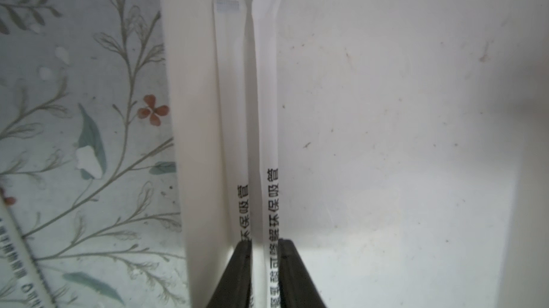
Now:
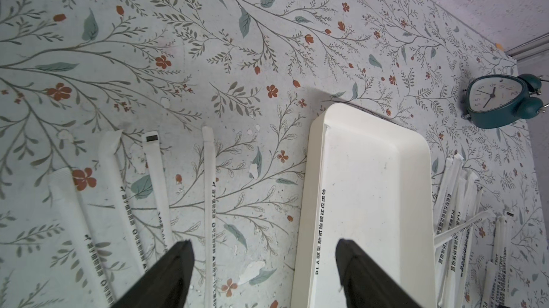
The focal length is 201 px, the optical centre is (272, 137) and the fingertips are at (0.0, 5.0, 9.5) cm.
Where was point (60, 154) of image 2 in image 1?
out of view
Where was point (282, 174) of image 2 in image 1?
[162, 154]
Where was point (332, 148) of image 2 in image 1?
[295, 49]
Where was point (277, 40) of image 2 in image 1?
out of view
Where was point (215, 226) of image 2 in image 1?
[45, 279]
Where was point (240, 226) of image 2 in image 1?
[96, 272]
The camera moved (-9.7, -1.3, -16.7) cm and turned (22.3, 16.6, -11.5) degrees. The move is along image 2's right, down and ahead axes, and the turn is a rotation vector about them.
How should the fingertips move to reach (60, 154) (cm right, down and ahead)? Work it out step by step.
Same point in image 1: out of view, so can't triangulate
Depth ≈ 16.5 cm
Right of the camera = (x - centre x) * depth / focal length = (60 - 272) * 16.5 / 201 = -17.4 cm
Down from the camera = (y - centre y) * depth / focal length = (154 - 137) * 16.5 / 201 = 1.4 cm
From the fingertips = (right, down, depth) - fingertips = (-17.4, 1.4, 16.5) - (0.0, 5.0, 9.5) = (-17.4, -3.6, 7.0) cm
Is that point where the fingertips would close? no
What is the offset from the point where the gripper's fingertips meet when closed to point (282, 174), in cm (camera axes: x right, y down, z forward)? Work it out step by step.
Same point in image 1: (162, 154)
Lens distortion: small
Corrected for the turn = (162, 154) rotated by (-22.3, -16.6, 11.5) degrees = (38, 216)
Shift in x = 38 - 282 = -244 px
Pixels from centre = 38 - 272 = -234 px
Depth = (focal length * move right - pixels from centre * move ahead) / shift = (201 * (-9.7) - (-234) * (-16.7)) / (-244) = (-1949.7 - 3907.8) / (-244) = -5857.5 / (-244) = 24.0 cm
Right of the camera ≈ 1.1 cm
Down from the camera ≈ 4.2 cm
From the fingertips = (right, down, depth) - fingertips = (1.1, 4.2, 24.0) - (0.0, 5.0, 9.5) = (1.1, -0.8, 14.5) cm
Is that point where the fingertips would close? no
